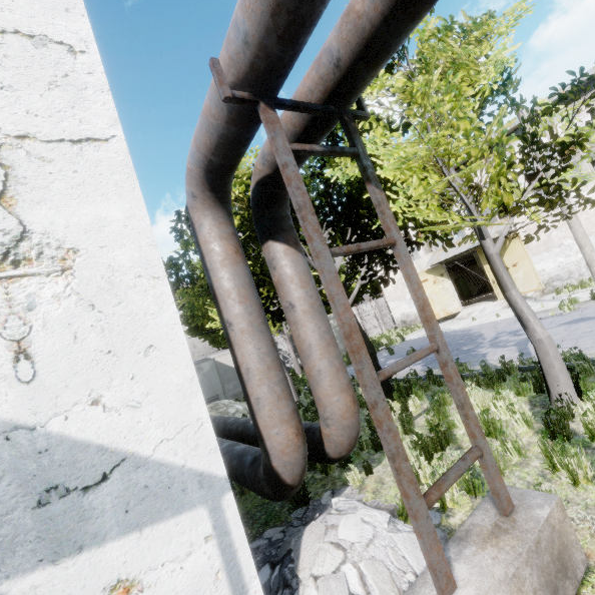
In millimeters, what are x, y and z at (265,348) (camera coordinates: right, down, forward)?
(-389, 617, 3974)

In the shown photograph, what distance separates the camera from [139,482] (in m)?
2.64

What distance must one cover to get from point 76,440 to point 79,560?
2.65 ft

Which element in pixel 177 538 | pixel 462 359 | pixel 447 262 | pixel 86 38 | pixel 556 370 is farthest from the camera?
pixel 447 262

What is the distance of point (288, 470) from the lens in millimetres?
3837

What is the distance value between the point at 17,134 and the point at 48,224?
91 centimetres

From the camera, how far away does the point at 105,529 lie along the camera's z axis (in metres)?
2.46

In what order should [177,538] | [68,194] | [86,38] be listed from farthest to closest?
[86,38]
[68,194]
[177,538]

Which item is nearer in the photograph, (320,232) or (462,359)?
(320,232)

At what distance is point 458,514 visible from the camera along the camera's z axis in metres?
4.00

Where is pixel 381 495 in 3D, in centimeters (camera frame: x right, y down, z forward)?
(129, 305, 500)

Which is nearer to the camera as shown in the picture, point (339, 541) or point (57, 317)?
point (57, 317)

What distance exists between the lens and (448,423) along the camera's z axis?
6678mm

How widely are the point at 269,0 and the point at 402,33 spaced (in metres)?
1.21

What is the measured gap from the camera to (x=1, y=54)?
9.87ft

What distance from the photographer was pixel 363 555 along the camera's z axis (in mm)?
3401

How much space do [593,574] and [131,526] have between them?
3.84 metres

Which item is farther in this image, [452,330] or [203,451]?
[452,330]

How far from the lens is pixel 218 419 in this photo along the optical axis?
9.33 m

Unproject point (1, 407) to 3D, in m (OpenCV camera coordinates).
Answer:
(-2.14, 0.79, 2.36)

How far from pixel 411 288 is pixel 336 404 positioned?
2009 millimetres

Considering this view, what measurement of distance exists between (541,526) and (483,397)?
4355 mm

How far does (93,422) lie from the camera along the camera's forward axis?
2597 mm
